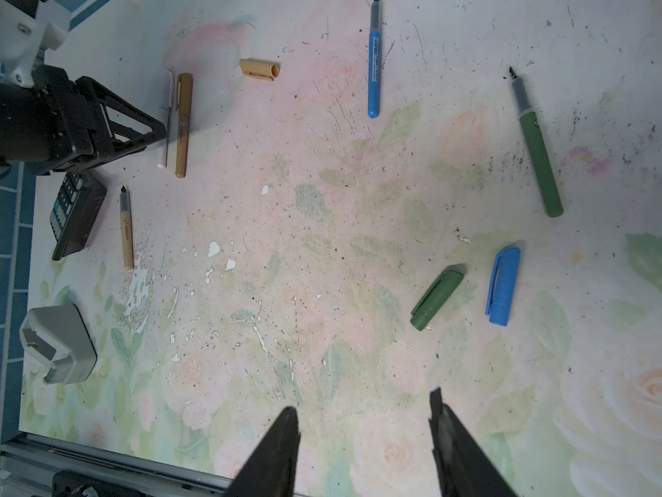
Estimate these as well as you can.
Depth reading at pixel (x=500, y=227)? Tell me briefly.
Close to 218 millimeters.
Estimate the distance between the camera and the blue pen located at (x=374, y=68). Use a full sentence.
The camera is 282 millimeters from the blue pen located at (x=374, y=68).
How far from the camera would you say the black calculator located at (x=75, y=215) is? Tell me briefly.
About 487 millimeters.
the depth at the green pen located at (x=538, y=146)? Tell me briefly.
It's roughly 204 millimeters from the lens.
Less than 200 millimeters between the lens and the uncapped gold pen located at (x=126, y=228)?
nope
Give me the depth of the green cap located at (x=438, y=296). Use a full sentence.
The camera is 225 millimeters from the green cap located at (x=438, y=296).
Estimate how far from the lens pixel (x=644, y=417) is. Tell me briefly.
Approximately 162 millimeters.
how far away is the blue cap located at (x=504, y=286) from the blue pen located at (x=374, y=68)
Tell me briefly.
They're about 229 millimeters apart.
